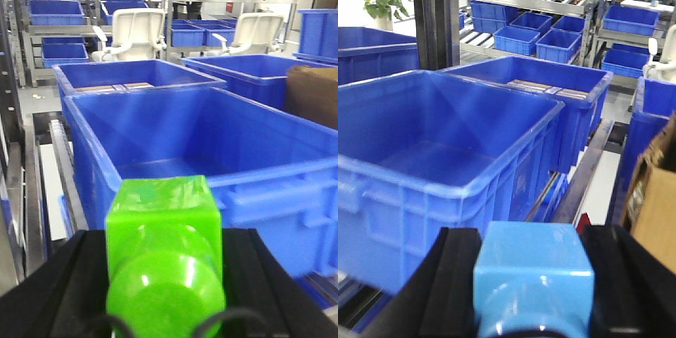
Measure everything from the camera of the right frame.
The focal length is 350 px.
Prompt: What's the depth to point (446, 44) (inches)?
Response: 39.6 in

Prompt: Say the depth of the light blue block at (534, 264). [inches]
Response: 3.6 in

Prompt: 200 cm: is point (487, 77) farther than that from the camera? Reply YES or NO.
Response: NO

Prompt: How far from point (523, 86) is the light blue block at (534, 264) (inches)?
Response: 40.9 in

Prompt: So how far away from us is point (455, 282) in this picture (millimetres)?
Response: 88 mm

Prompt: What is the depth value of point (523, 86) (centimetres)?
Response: 108.8 cm

